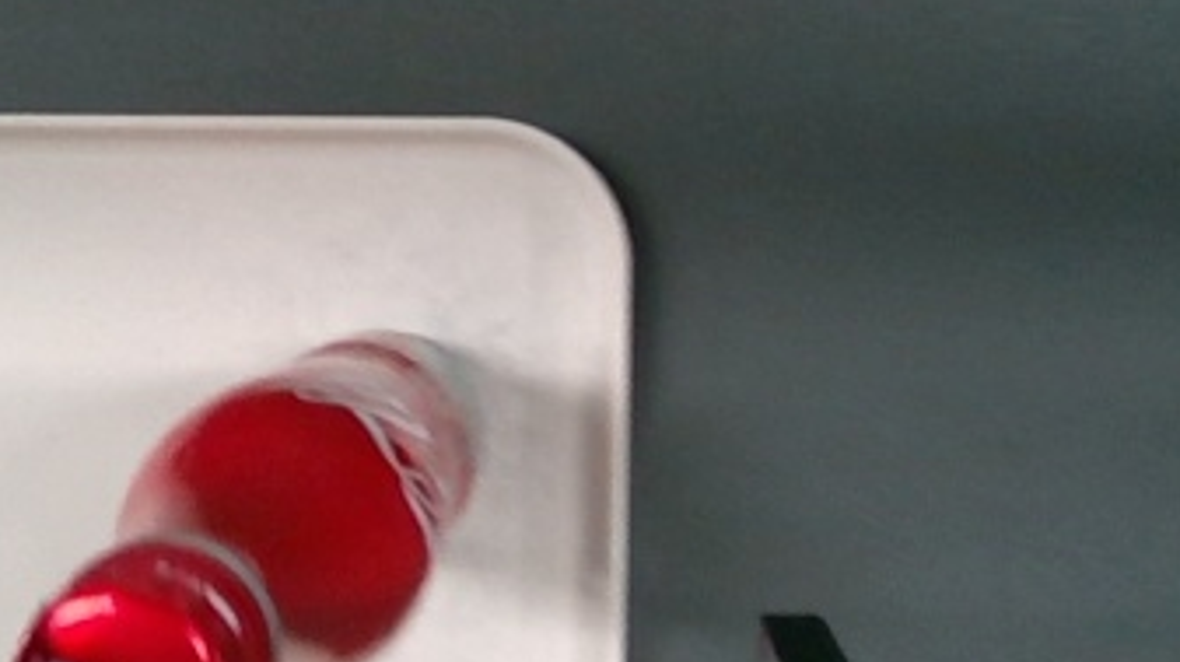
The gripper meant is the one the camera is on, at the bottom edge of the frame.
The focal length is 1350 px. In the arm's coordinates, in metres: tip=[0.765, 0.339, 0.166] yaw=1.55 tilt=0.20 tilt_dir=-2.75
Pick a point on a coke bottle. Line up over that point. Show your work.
Coke bottle: pixel (288, 530)
Going straight down, the gripper lands at: (400, 535)
Error right in the image ≈ -0.015 m
Error up in the image ≈ 0.004 m
Image right, in the arm's axes = (cos(yaw), sin(yaw)) = (cos(1.55), sin(1.55)) = (0.021, 1.000)
Image up, in the arm's axes = (-sin(yaw), cos(yaw)) = (-1.000, 0.021)
Move = error right × image right + error up × image up = -0.015 × (0.021, 1.000) + 0.004 × (-1.000, 0.021) = (-0.004, -0.015) m
Goal = tip + move = (0.765, 0.339) + (-0.004, -0.015) = (0.761, 0.324) m
Distance to move = √((-0.004)² + (-0.015)²) = 0.016 m
Lined up before moving (within 0.02 m)? 0.016 < 0.02, so yes
